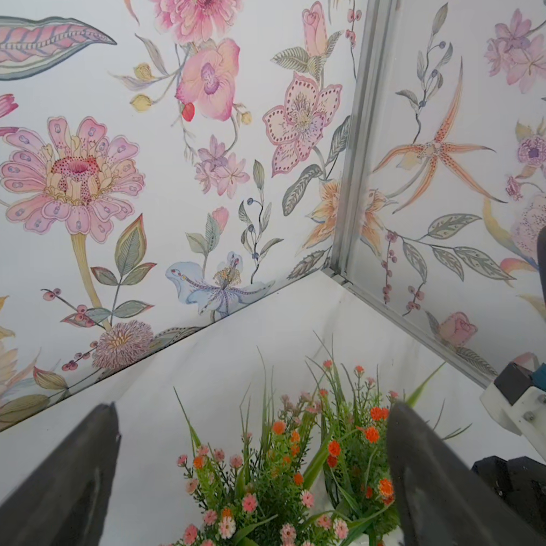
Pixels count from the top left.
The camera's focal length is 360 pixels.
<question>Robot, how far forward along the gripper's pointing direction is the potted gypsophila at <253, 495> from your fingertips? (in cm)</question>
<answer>8.4 cm</answer>
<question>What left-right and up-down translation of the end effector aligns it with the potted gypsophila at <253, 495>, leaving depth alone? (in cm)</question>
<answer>Left 0.0 cm / down 19.0 cm</answer>
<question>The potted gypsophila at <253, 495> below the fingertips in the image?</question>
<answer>Yes</answer>
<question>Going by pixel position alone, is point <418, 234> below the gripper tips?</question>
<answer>No</answer>
